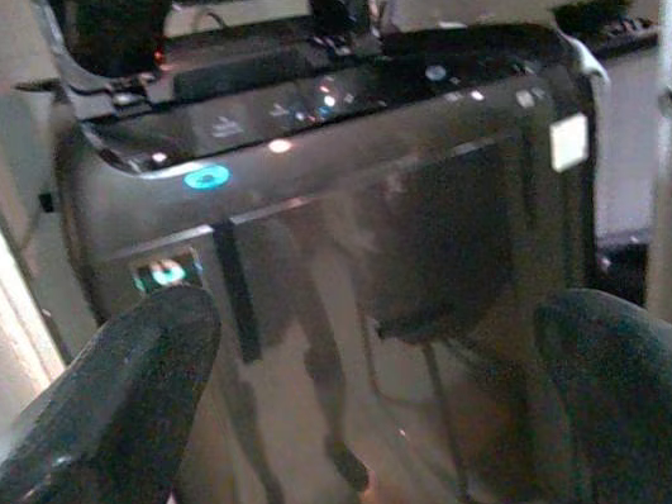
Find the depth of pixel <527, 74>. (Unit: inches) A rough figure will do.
The camera is 20 in from pixel <527, 74>.
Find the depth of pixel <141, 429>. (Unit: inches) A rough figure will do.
The camera is 3 in from pixel <141, 429>.
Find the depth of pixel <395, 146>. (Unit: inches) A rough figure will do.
The camera is 17 in from pixel <395, 146>.
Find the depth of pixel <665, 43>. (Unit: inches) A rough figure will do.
The camera is 21 in from pixel <665, 43>.
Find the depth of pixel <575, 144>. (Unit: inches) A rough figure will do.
The camera is 21 in from pixel <575, 144>.
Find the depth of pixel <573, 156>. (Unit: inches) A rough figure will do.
The camera is 21 in from pixel <573, 156>.
